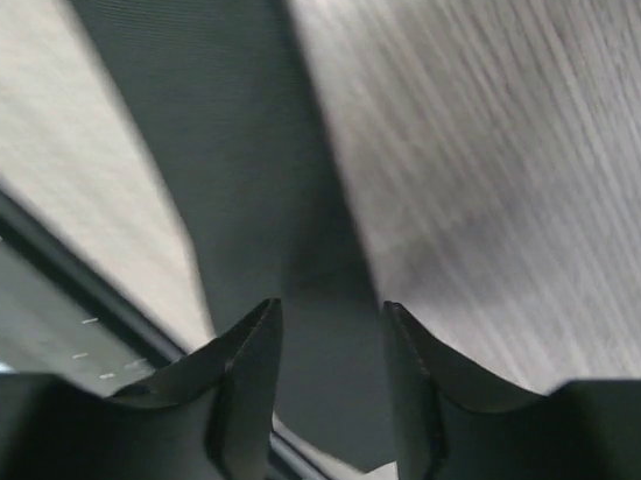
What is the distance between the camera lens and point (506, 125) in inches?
4.18

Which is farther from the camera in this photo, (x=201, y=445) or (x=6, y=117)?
(x=6, y=117)

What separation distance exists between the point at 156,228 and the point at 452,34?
0.387 ft

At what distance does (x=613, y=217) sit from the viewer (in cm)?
11.2

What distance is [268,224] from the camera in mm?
145

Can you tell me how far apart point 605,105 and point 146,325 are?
195 mm

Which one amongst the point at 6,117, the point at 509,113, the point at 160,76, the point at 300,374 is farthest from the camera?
the point at 300,374

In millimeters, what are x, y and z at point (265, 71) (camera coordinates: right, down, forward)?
(-14, -42, 116)

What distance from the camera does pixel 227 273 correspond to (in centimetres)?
16.6

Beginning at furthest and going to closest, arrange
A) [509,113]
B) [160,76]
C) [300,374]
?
[300,374]
[160,76]
[509,113]

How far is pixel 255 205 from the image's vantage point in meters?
0.141

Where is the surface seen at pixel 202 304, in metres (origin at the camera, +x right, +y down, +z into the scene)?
(-0.048, 0.027, 0.188)

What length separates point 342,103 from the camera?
11.5 centimetres

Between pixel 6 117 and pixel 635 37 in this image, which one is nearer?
pixel 635 37

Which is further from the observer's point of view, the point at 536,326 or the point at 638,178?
the point at 536,326

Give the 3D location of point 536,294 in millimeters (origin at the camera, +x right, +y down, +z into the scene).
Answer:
(66, 16, 135)

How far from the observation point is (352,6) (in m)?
0.100

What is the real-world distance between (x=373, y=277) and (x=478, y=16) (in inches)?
3.23

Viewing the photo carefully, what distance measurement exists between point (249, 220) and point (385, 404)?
10.3cm

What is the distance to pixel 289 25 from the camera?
0.107 metres

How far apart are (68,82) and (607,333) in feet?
0.588

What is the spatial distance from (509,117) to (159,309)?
160 mm

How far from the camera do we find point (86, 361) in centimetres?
25.0
